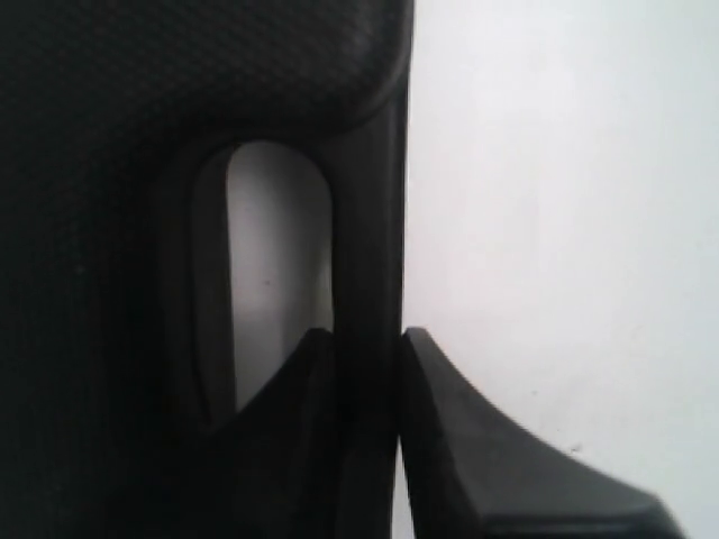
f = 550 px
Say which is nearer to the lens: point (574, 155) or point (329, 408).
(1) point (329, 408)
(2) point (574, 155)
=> 1
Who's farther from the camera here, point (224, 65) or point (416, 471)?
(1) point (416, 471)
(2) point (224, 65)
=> 2
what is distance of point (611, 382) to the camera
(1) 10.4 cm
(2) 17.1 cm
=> 2
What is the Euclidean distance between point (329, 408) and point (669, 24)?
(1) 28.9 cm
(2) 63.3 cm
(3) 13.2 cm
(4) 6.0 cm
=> 3
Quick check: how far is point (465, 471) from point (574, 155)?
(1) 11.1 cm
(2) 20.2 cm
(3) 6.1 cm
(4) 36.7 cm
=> 1
